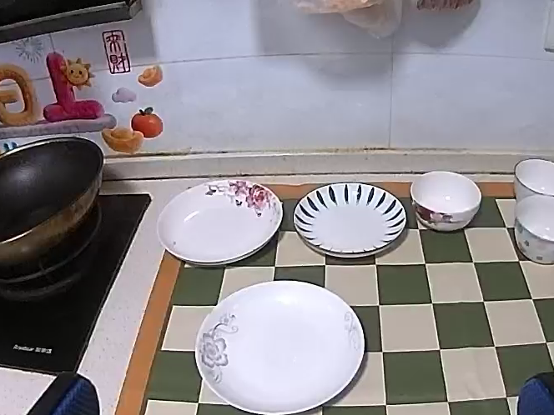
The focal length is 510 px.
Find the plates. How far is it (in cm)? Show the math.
Location: (279, 347)
Edges: (194, 348), (365, 348)
Size in pixels = 365 - 194 = 171 px
True size ≈ 20.9 cm
Distance = focal length × true size / size in pixels = 510 × 20.9 / 171 = 62.3 cm
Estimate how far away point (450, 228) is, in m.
0.766
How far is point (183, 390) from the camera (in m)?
0.590
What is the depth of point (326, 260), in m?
0.753
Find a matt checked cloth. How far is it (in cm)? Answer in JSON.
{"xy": [512, 327], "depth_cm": 63.4}
